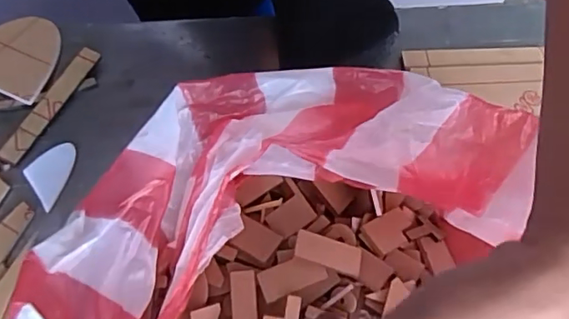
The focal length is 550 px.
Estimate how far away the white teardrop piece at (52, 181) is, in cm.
38.0
